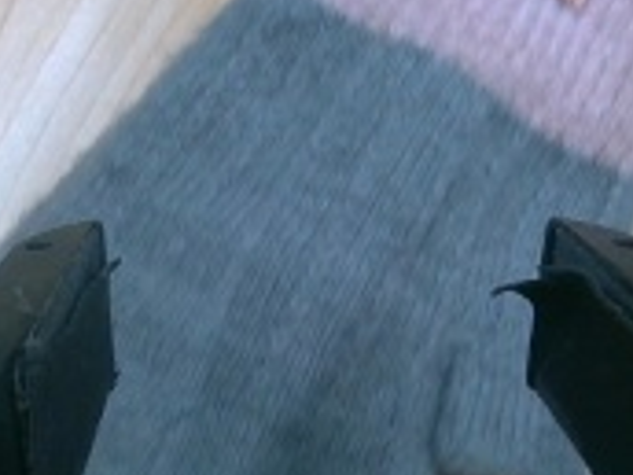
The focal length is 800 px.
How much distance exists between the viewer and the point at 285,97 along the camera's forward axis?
175mm

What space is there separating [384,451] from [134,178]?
0.07 meters

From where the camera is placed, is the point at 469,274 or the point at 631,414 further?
the point at 469,274

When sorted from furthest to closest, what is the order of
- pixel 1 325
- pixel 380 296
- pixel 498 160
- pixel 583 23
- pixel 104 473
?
pixel 583 23
pixel 498 160
pixel 380 296
pixel 104 473
pixel 1 325

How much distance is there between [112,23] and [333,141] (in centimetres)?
5.6

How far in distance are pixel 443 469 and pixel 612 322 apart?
6.7cm

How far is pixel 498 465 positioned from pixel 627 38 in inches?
4.48

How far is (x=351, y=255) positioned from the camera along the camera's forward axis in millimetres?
161

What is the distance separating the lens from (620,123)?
7.52 inches

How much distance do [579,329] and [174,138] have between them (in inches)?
3.75

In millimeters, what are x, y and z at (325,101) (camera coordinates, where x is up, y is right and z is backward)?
(29, 2, -177)

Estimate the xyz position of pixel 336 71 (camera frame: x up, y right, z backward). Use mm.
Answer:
(36, 4, -181)

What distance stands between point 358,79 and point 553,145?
46 mm

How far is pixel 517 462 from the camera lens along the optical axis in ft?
0.48

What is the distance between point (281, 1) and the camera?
0.19 meters

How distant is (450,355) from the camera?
15.5 cm

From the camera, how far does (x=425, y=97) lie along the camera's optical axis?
18.2cm

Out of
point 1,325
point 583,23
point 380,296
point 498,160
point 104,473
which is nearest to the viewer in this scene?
point 1,325

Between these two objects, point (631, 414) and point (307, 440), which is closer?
point (631, 414)

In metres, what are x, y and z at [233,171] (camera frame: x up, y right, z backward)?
(0.013, -0.017, -0.165)

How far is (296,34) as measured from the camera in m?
0.18

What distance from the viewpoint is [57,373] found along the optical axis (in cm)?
8.1

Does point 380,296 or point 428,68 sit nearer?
point 380,296
